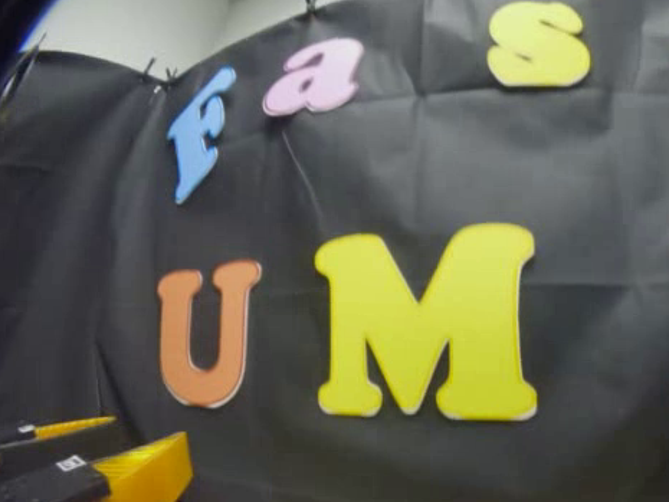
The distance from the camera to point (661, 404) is 20.9 inches.
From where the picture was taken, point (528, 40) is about 31.1 inches away.
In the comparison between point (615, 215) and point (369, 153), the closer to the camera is point (615, 215).
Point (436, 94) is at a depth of 33.0 inches.
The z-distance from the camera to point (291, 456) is 30.9 inches.
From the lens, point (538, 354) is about 24.7 inches away.
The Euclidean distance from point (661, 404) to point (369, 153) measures 27.2 inches.
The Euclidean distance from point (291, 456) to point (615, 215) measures 28.6 inches.
